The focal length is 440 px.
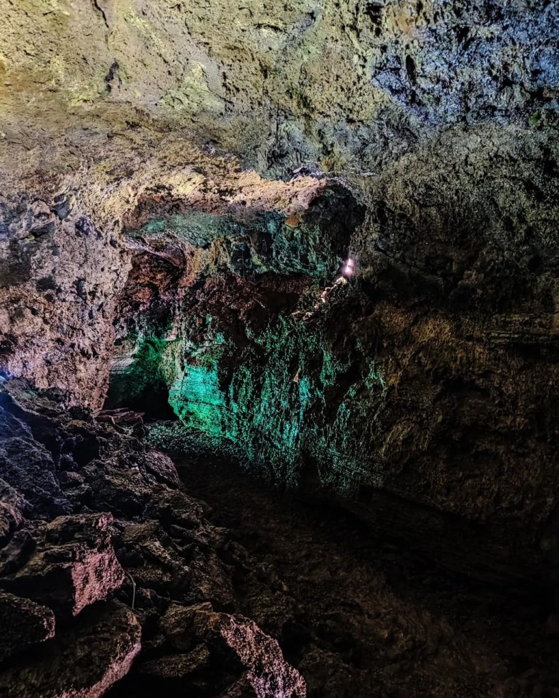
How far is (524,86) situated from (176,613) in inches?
122

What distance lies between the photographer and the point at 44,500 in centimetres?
262

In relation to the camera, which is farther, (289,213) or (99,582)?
(289,213)

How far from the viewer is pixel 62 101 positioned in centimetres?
210

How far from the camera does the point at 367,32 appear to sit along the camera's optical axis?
183 centimetres

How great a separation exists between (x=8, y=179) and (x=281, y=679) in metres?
3.14

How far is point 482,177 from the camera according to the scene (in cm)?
261

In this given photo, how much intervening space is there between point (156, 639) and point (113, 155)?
2.72 metres

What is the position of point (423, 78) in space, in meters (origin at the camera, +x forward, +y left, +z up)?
(2.02, -0.67, 1.26)

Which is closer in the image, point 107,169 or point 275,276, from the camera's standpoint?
point 107,169

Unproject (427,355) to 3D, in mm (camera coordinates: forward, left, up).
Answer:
(3190, -1082, -45)

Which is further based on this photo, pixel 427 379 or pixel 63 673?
pixel 427 379

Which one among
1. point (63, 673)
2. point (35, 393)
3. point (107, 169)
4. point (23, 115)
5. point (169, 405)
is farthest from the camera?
point (169, 405)

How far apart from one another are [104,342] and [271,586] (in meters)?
2.71

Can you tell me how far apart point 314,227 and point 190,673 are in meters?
3.38

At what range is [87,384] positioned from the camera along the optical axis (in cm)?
416

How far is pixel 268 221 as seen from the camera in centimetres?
415

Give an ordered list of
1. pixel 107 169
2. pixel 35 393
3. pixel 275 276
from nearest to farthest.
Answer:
pixel 107 169 < pixel 35 393 < pixel 275 276

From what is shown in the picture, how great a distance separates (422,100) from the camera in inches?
85.4

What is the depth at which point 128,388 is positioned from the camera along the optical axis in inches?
238

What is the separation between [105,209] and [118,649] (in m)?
2.91

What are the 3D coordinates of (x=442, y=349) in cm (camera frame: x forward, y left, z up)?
(314, -118, 0)

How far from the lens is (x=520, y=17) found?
1693 mm
